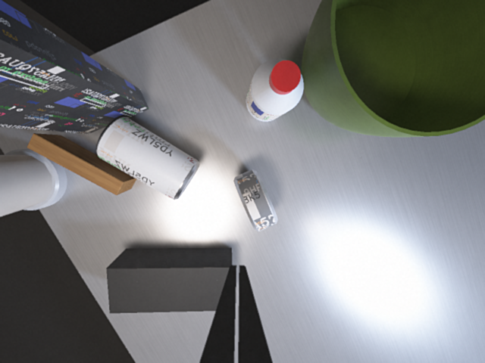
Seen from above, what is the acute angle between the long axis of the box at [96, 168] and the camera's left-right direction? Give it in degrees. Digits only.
31
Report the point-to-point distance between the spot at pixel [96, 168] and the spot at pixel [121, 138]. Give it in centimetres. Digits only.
5.8
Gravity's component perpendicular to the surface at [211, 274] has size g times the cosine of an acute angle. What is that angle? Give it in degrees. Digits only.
0
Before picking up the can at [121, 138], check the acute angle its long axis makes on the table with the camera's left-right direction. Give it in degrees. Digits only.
32
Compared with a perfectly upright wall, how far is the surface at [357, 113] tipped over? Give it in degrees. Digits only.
1
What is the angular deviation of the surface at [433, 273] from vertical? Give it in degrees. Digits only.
90
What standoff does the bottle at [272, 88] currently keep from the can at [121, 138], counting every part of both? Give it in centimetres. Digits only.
10.5
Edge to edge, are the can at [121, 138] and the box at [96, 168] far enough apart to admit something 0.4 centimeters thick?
yes
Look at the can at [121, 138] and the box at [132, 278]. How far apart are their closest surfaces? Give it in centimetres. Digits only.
9.0
